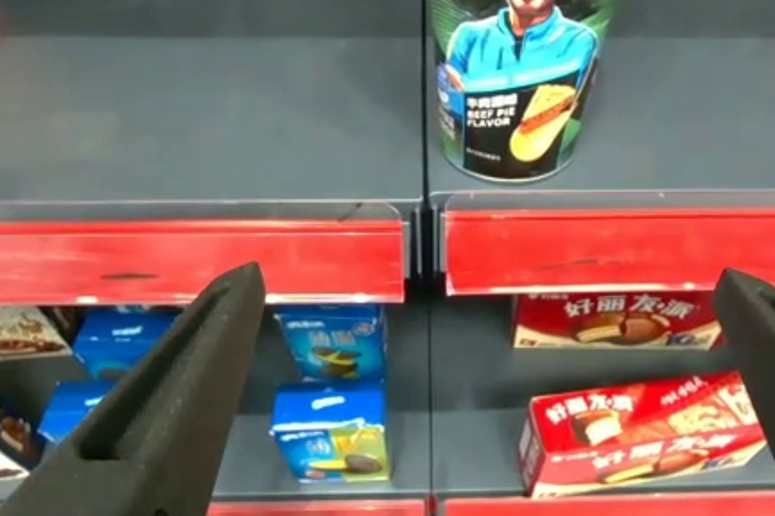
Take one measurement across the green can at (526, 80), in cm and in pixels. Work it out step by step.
True size ≈ 6.2 cm
Edges: (436, 80), (592, 80)
Apparent size = 592 - 436 = 156 px
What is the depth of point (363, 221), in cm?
25.6
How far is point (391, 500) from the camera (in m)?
0.54
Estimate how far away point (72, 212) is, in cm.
26.2
